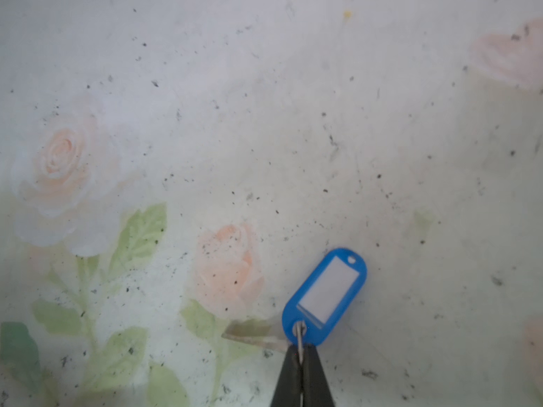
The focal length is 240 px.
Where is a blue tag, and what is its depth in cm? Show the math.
Location: (318, 304)
Edges: (291, 341), (355, 253)
Apparent size = sqrt((355 - 291)^2 + (341 - 253)^2) = 109 px
Actual size ≈ 4.9 cm
Distance from the camera = focal length * actual size / apparent size = 240 * 4.9 / 109 = 10.8 cm
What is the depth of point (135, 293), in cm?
14.5
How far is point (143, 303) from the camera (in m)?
0.14
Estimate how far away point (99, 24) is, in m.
0.18
